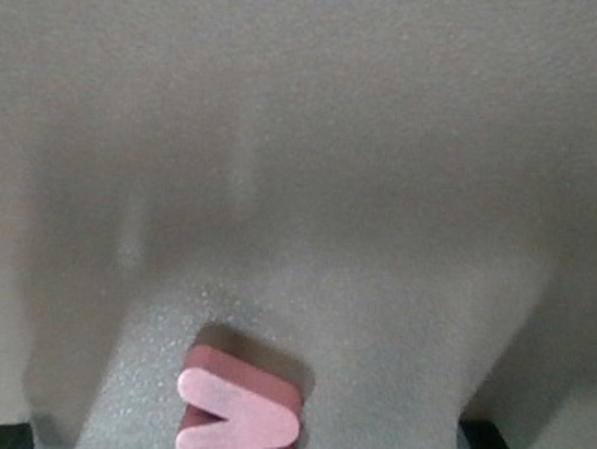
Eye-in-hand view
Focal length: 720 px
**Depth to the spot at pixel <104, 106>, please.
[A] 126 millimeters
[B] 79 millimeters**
A

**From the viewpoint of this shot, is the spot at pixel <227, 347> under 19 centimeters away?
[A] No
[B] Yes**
B

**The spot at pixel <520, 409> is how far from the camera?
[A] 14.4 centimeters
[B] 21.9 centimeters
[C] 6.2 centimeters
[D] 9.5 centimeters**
A

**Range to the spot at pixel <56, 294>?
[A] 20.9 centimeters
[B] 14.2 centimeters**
B

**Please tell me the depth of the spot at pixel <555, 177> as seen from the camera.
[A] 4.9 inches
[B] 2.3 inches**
A

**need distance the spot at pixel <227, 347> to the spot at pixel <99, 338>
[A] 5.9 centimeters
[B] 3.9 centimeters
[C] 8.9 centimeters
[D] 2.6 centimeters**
D

